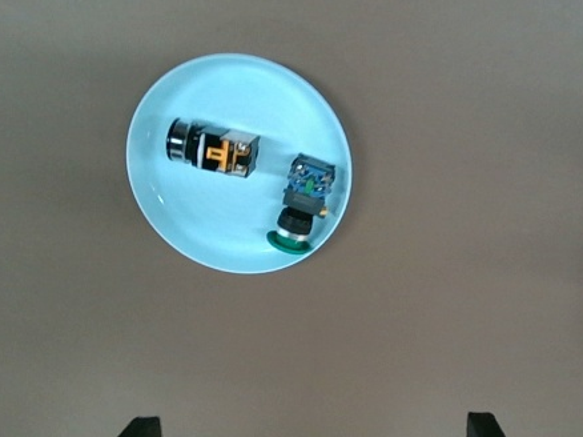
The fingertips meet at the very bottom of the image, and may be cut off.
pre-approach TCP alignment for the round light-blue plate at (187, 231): 13 cm to the left and 4 cm up.
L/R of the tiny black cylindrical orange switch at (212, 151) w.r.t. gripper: Left.
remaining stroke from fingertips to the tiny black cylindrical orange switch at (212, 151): 24 cm.
